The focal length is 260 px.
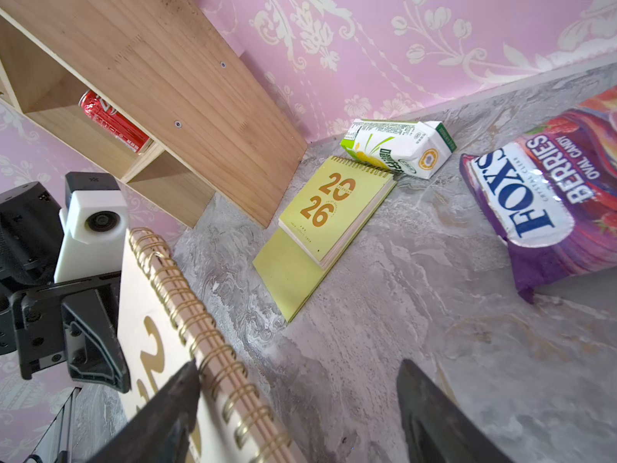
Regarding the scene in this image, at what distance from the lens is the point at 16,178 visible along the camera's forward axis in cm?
57.9

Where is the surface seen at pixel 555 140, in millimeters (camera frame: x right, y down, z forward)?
(173, -60, 192)

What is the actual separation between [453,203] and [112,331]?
30.9 cm

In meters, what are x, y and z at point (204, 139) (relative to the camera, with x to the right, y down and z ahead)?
(-0.162, -0.133, 0.394)

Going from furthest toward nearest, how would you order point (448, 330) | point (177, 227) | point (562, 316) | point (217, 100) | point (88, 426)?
point (177, 227)
point (88, 426)
point (217, 100)
point (448, 330)
point (562, 316)

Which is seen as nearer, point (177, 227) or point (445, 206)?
point (445, 206)

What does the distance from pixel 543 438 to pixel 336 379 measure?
140mm

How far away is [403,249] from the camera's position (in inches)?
10.80

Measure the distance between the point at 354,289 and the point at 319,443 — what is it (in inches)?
5.24

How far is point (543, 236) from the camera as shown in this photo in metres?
0.181

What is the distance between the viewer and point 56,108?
21.17 inches

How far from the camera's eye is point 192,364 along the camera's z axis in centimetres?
9.1

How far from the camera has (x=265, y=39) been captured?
1.362ft

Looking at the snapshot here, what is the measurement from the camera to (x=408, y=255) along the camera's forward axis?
0.267 meters

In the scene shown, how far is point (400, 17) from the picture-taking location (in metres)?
0.313

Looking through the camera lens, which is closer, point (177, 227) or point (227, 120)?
point (227, 120)

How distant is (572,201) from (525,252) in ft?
0.138
